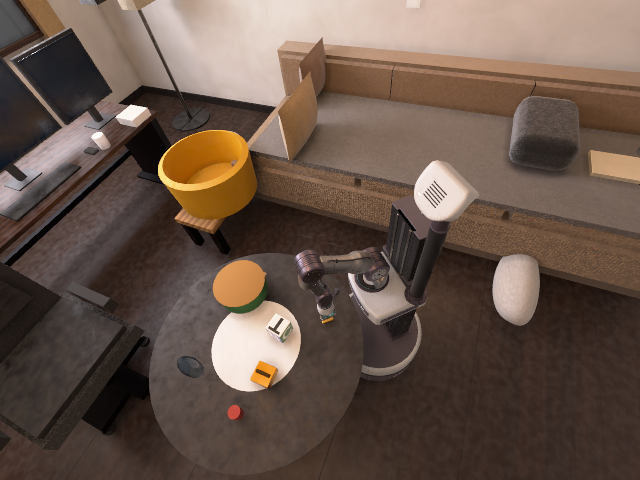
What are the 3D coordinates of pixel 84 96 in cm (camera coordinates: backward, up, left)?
(-229.3, 104.2, 171.1)

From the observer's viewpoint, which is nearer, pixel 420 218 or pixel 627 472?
pixel 420 218

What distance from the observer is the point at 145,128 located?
8.510ft

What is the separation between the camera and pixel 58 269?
2.609 meters

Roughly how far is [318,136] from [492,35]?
144.1 cm

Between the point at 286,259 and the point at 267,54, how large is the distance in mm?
2346

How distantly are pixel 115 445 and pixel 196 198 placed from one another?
1533 millimetres

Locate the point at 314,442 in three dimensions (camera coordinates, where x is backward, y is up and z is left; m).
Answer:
(-1.279, -0.820, 0.022)

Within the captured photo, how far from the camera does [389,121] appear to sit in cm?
243.1

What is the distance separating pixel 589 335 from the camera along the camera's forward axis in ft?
6.356

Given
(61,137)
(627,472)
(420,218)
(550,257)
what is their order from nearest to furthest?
(420,218) < (627,472) < (550,257) < (61,137)

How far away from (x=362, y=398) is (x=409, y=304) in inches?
36.04

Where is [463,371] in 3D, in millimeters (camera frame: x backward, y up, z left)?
(-1884, -785, -857)

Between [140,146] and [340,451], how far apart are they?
286.8 cm

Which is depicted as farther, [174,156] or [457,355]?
[174,156]

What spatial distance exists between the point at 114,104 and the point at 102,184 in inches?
37.39

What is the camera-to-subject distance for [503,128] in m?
2.262

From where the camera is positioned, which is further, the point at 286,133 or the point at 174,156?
the point at 174,156

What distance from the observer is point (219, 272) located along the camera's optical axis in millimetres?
1676

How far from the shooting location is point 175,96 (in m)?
4.040

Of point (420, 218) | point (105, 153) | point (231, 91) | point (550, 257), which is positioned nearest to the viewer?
point (420, 218)

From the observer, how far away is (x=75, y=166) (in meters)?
2.134

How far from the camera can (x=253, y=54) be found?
3.157m
